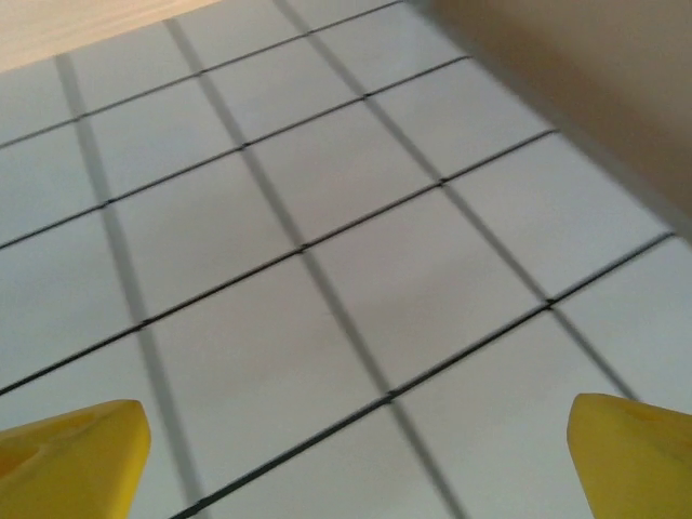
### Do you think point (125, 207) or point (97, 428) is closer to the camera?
point (97, 428)

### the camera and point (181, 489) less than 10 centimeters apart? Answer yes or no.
No.

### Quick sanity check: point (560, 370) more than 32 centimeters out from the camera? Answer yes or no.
No.

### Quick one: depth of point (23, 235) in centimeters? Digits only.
27.5

